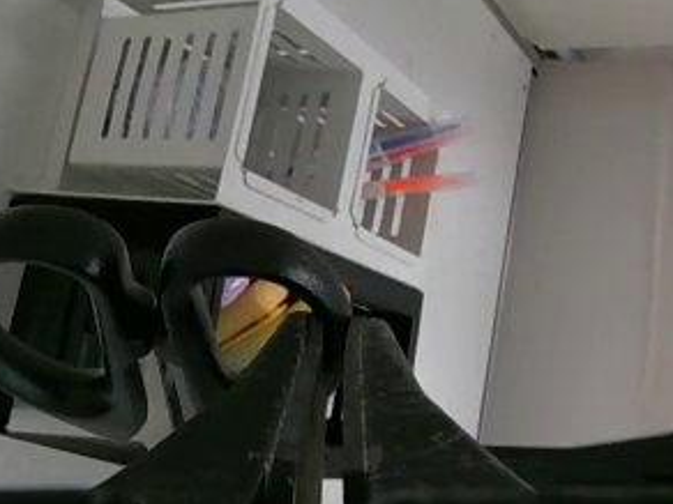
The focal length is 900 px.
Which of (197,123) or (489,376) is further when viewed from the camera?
(489,376)

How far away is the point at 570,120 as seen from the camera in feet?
3.45

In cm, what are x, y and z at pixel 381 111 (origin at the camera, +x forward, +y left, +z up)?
(49.9, -2.5, 7.8)

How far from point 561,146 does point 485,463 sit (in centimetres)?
100.3

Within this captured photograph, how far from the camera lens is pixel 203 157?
378 millimetres

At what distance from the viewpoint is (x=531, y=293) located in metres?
1.01

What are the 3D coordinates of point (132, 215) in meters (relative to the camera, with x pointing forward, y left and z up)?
(0.389, 0.087, 0.016)

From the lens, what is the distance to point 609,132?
1.02 meters

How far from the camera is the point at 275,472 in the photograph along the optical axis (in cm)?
8.4

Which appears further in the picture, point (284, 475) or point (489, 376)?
point (489, 376)

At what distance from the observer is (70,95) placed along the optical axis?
44.9cm

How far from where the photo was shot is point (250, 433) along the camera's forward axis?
94mm

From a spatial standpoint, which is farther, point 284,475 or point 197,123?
point 197,123

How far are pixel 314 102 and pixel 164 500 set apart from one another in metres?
0.39

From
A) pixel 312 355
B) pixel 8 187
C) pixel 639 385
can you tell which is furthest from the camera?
pixel 639 385

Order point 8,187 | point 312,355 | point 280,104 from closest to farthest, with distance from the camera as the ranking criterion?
point 312,355 < point 8,187 < point 280,104

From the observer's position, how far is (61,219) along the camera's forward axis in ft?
0.45

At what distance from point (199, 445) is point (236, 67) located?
0.999ft

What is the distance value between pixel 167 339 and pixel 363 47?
1.058ft

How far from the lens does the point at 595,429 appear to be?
95.0 centimetres

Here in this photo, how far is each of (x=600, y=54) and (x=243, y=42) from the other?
2.526ft

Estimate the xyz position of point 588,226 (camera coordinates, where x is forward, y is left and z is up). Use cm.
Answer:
(100.6, -28.5, 2.9)

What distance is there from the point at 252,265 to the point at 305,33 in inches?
11.76
